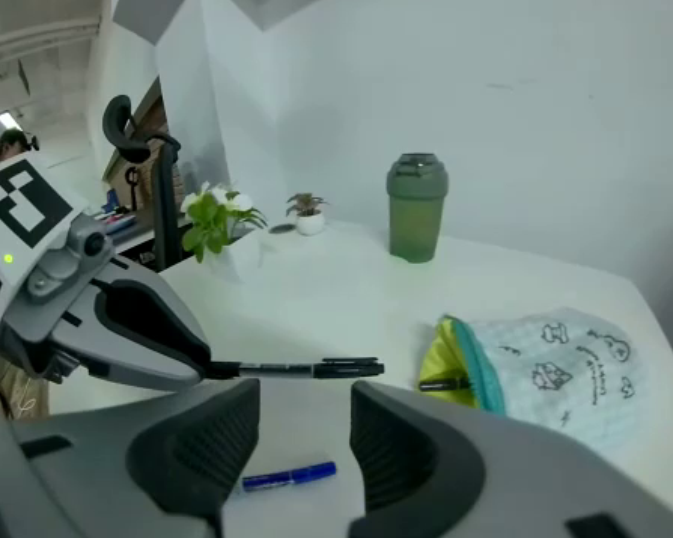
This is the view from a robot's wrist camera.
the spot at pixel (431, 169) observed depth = 27.2 centimetres
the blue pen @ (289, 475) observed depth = 10.6 centimetres
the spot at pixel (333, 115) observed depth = 50.9 centimetres
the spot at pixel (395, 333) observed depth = 22.4 centimetres
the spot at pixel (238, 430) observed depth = 7.4 centimetres
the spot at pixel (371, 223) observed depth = 59.6 centimetres
